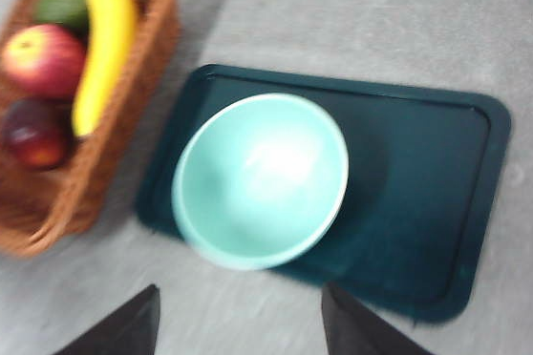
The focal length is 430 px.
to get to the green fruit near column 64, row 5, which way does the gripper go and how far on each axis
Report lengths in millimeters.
left by 164, up by 91, forward by 341
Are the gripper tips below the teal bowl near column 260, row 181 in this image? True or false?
True
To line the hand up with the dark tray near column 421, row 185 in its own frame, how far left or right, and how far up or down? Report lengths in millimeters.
right by 126, down by 31
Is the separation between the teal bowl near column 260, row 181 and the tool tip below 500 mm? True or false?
True
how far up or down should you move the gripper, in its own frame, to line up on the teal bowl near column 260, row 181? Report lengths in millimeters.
down by 43
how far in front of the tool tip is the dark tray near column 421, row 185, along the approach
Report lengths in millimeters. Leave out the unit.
177
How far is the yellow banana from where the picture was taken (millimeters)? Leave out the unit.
379
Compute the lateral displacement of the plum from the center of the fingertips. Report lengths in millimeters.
left by 177
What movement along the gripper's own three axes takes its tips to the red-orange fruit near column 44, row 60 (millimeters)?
left by 175, up by 44, forward by 303
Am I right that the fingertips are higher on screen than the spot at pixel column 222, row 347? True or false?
True
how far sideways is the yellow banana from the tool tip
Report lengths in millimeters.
left by 119
